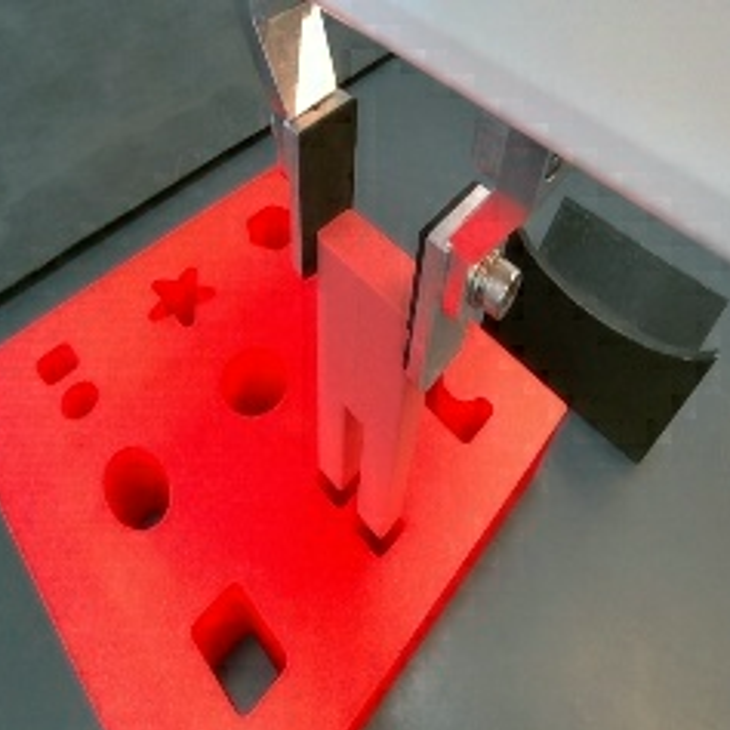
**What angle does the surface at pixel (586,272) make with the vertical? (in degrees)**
39

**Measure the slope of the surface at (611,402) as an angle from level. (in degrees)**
90

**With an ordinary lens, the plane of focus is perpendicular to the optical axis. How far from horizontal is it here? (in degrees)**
42

